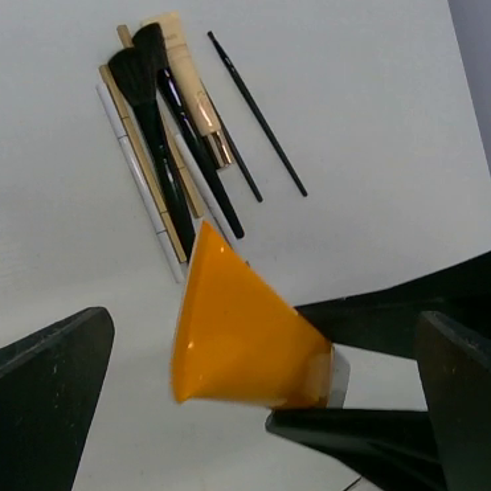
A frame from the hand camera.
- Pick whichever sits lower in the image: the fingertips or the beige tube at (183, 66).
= the fingertips
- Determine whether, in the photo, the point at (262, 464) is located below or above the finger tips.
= below
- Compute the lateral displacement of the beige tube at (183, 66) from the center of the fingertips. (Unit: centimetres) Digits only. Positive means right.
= -7.1
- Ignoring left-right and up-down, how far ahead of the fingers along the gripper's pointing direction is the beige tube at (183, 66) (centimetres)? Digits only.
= 28.3
